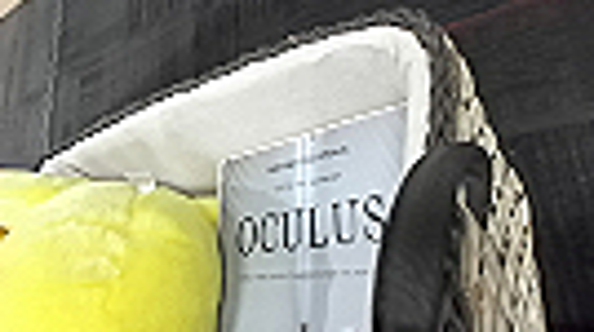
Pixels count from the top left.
So which is further, the spot at pixel (582, 55) or the spot at pixel (170, 50)? -> spot at pixel (170, 50)
In this picture, how far from the camera is the spot at pixel (161, 81)? Use cm. Digits only. -> 126.4
Estimate the camera's range to the spot at pixel (494, 11). Use cm. Digits only. -> 72.6
Looking at this photo, what's the depth of the spot at pixel (50, 6)? Use cm. Digits only. -> 187.7
Can you tell how far the spot at pixel (578, 188) is from the camera? Use cm. Digits only. -> 60.3
